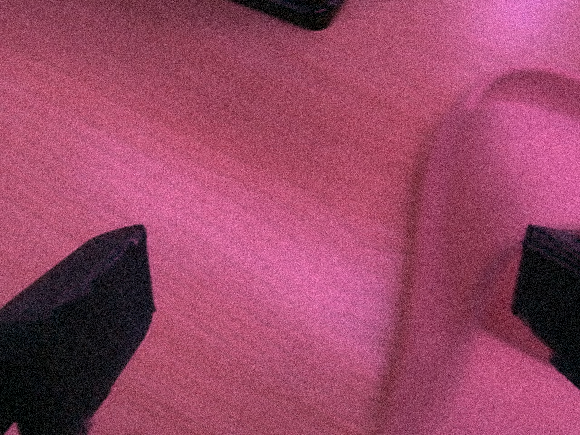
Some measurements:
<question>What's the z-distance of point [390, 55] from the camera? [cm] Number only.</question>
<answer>24.4</answer>
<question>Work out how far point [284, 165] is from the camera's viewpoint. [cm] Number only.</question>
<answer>20.7</answer>
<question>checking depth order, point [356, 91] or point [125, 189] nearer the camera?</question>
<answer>point [125, 189]</answer>
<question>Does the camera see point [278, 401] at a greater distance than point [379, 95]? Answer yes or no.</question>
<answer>No</answer>
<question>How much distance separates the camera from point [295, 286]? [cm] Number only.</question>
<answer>17.9</answer>
